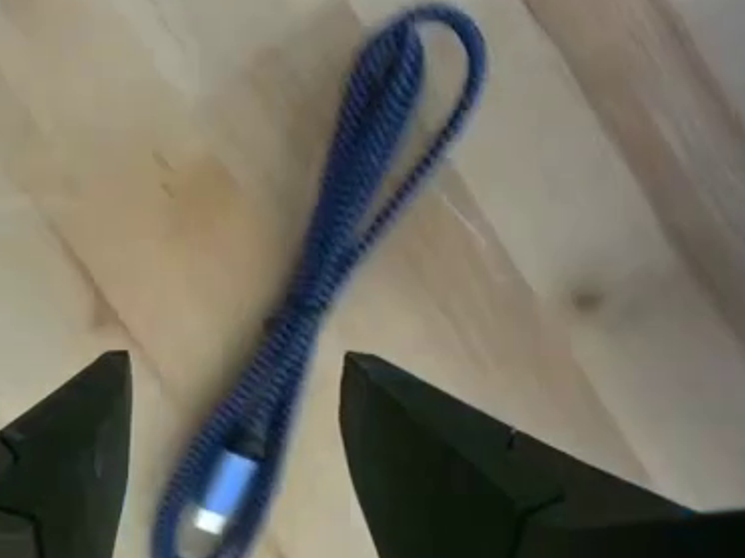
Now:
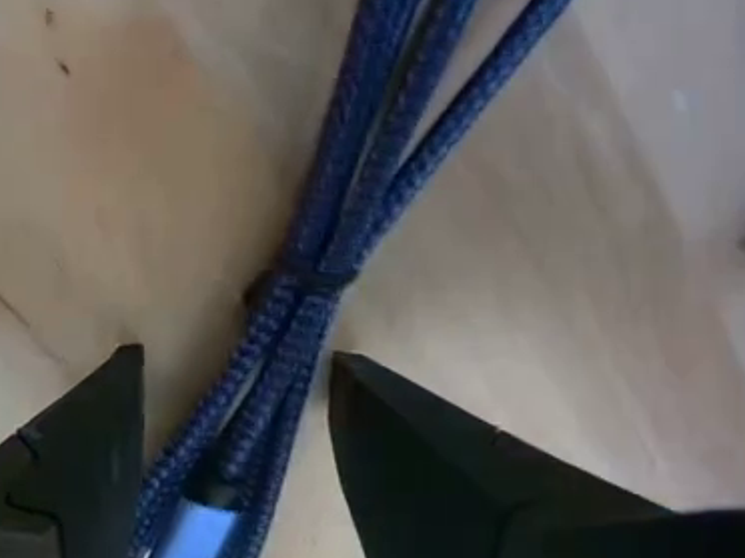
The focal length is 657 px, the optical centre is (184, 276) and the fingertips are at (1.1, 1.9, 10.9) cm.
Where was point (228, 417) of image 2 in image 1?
[254, 396]
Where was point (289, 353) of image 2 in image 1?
[291, 355]
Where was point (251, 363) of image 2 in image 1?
[267, 361]
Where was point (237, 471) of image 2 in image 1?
[257, 432]
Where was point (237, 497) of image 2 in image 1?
[257, 451]
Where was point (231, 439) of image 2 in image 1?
[254, 410]
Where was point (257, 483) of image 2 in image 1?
[268, 442]
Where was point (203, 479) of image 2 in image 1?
[236, 436]
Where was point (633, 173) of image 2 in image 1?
[499, 256]
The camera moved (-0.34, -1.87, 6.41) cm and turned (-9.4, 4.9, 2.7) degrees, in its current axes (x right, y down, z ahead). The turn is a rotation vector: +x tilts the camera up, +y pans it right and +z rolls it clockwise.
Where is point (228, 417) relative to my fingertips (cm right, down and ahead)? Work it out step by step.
Match in image 1: (254, 396)
Lens distortion: small
With the camera's turn undone = (254, 396) rotated by (9.4, -4.9, -2.7) degrees = (200, 284)
Shift in y = 284 - 417 = -133 px
Pixels from centre = 284 - 276 = 8 px
Depth = (focal length * move down - pixels from centre * move ahead) / shift = (657 * (-1.87) - 8 * 6.41) / (-133) = (-1228.59 - 51.28) / (-133) = -1279.87 / (-133) = 9.6 cm
Right of the camera = (x - centre x) * depth / focal length = (228 - 184) * 9.6 / 657 = 0.6 cm
Down from the camera = (y - centre y) * depth / focal length = (417 - 276) * 9.6 / 657 = 2.1 cm
From the fingertips = (right, down, depth) - fingertips = (0.6, 2.1, 9.6) - (1.1, 1.9, 10.9) = (-0.5, 0.2, -1.3) cm
Would the fingertips close on that exact spot? yes
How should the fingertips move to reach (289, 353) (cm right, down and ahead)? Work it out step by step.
Match in image 1: (291, 355)
Lens distortion: small
With the camera's turn undone = (291, 355) rotated by (9.4, -4.9, -2.7) degrees = (234, 243)
Shift in y = 243 - 353 = -110 px
Pixels from centre = 243 - 276 = -33 px
Depth = (focal length * move down - pixels from centre * move ahead) / shift = (657 * (-1.87) - (-33) * 6.41) / (-110) = (-1228.59 - (-211.53)) / (-110) = -1017.06 / (-110) = 9.2 cm
Right of the camera = (x - centre x) * depth / focal length = (289 - 184) * 9.2 / 657 = 1.5 cm
Down from the camera = (y - centre y) * depth / focal length = (353 - 276) * 9.2 / 657 = 1.1 cm
From the fingertips = (right, down, depth) - fingertips = (1.5, 1.1, 9.2) - (1.1, 1.9, 10.9) = (0.4, -0.8, -1.7) cm
Would the fingertips close on that exact spot? maybe
